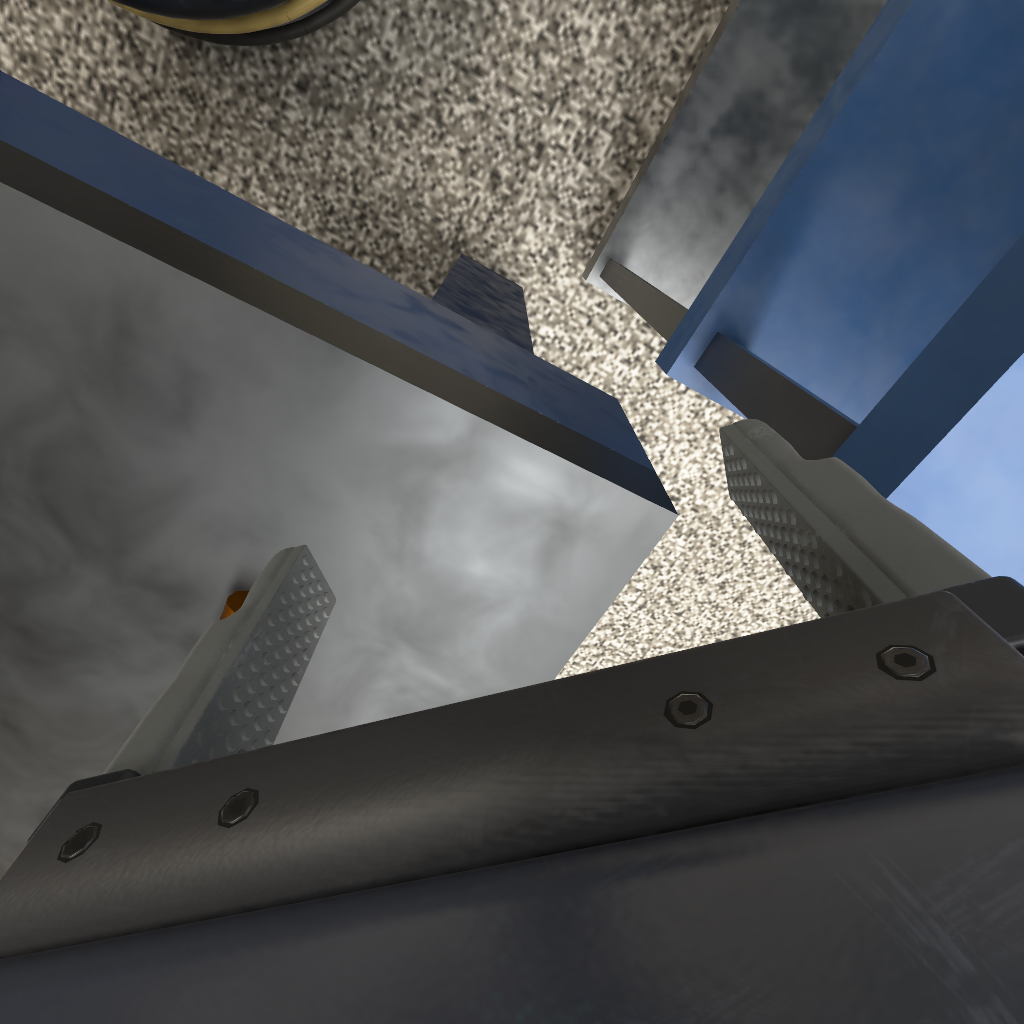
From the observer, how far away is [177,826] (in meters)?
0.066

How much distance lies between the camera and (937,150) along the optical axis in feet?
1.263

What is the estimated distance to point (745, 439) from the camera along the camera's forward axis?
0.439 ft

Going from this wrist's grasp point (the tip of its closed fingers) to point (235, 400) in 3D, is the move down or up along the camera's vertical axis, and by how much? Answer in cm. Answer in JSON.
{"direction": "up", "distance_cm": 5.1}

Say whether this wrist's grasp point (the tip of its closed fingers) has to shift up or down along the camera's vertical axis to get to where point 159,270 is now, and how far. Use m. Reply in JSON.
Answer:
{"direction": "up", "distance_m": 0.097}

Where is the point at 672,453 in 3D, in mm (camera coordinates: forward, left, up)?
(1206, -330, 120)

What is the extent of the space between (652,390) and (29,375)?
1.027 metres

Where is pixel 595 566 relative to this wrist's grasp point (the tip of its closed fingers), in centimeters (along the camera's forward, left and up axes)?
(14.5, -4.3, -2.6)

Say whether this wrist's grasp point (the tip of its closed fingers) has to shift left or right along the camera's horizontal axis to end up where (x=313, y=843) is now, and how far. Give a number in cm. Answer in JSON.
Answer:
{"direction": "left", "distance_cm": 2.0}

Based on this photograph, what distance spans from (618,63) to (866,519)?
1055 mm

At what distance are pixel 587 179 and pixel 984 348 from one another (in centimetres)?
90.7

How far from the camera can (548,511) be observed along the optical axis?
0.935ft

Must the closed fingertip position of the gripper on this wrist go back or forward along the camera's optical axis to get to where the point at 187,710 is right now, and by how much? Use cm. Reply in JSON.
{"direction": "back", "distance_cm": 4.9}

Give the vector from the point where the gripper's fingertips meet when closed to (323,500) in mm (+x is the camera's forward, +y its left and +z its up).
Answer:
(125, 91, 8)

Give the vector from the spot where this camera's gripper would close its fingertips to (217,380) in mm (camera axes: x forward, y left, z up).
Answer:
(96, 127, 59)

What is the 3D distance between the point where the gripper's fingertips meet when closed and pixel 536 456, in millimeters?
119

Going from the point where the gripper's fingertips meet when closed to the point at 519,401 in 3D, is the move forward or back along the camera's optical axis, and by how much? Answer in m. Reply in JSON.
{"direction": "forward", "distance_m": 0.156}

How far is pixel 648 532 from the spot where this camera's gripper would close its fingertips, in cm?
15.1

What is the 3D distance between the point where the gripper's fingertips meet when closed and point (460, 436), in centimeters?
11.8

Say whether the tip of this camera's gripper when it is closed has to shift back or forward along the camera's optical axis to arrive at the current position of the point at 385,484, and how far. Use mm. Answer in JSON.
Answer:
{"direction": "forward", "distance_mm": 121}
